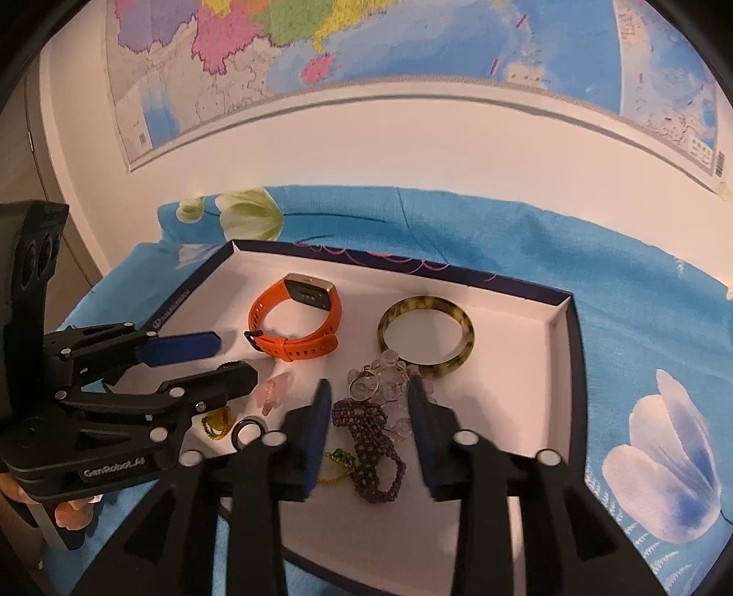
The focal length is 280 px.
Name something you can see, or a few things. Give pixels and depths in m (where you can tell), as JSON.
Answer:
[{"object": "blue flowered cloth", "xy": [642, 366]}, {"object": "clear bead bracelet", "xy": [393, 380]}, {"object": "orange watch", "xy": [298, 323], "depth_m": 0.200}, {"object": "map", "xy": [366, 68]}, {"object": "tortoiseshell bangle", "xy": [425, 337]}, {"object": "purple beaded bracelet", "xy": [371, 440]}]

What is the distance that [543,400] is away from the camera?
0.14 metres

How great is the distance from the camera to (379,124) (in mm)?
217

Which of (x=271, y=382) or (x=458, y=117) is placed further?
(x=458, y=117)

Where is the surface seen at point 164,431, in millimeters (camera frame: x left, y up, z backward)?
(73, -41, -76)

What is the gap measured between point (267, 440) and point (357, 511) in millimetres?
73

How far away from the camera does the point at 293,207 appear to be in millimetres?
293

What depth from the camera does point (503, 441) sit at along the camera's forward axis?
127mm

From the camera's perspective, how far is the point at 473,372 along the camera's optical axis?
0.517ft

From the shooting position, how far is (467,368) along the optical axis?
160mm

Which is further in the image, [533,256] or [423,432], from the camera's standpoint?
[533,256]

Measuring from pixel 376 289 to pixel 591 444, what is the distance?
0.602 feet

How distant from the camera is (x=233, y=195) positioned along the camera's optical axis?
324 millimetres

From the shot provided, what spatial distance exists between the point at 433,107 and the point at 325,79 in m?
0.11

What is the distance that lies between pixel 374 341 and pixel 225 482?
13.4 cm

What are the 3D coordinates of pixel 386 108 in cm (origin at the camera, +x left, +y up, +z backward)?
(-1.7, 19.0, -20.4)

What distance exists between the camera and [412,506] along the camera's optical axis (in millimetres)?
111

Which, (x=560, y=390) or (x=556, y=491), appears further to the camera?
(x=560, y=390)
